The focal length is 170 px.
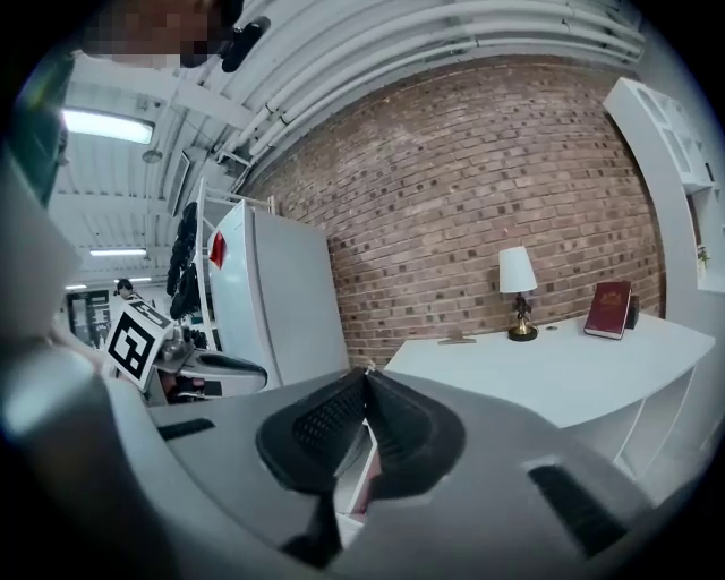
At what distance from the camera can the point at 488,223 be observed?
0.69m

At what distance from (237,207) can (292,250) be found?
1.043ft

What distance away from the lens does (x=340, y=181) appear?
3.502ft

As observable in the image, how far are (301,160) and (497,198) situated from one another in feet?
4.86

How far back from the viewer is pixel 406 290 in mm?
915

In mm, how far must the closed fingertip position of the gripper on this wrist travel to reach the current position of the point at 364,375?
11

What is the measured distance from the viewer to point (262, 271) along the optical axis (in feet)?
2.05

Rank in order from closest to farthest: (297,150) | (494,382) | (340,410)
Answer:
(340,410) → (494,382) → (297,150)

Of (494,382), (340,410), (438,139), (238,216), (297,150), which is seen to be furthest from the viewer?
(297,150)

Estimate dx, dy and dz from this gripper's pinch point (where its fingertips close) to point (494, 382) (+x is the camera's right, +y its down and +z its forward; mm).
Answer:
(384, 231, 278)

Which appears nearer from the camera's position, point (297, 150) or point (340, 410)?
point (340, 410)

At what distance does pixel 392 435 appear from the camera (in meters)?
0.07

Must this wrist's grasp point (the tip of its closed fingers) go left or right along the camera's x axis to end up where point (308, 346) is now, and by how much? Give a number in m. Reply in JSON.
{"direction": "left", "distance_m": 0.263}

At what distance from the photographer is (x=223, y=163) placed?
1254 millimetres

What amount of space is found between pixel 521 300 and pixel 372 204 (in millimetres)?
917

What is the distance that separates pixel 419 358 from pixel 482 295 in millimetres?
431

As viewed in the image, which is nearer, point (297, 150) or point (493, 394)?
point (493, 394)

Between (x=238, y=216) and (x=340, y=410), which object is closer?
(x=340, y=410)

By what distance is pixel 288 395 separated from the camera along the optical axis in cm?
6.8

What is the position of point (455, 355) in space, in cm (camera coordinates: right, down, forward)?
(37.3, 28.8, 61.9)

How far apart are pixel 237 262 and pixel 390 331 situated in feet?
2.78

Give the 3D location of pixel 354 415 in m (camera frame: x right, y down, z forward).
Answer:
(-0.006, 0.080, 0.089)

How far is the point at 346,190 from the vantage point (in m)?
1.05

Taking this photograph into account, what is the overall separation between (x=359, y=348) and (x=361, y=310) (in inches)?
10.09

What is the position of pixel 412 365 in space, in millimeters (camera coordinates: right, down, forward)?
(193, 324, 632)

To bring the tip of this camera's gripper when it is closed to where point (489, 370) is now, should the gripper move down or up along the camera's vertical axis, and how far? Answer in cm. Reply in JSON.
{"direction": "down", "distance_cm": 22.7}

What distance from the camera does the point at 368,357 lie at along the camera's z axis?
105.2cm
